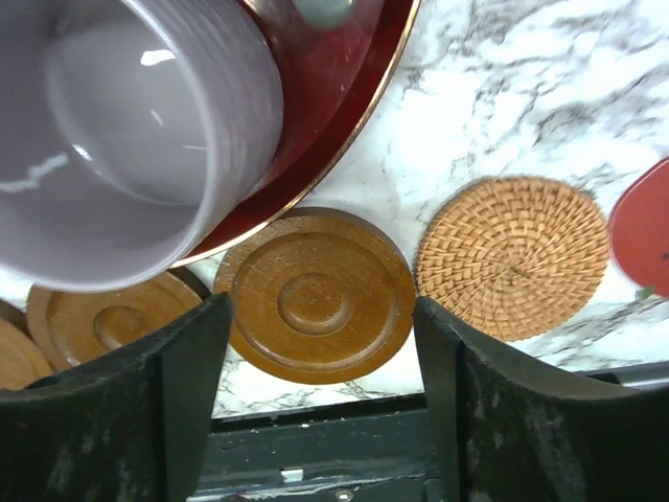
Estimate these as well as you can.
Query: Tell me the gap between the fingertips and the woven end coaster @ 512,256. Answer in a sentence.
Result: Distance is 11.5 cm.
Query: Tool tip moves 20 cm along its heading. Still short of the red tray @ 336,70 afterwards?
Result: No
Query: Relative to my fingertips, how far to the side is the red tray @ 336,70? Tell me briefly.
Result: Around 0.6 cm to the right.
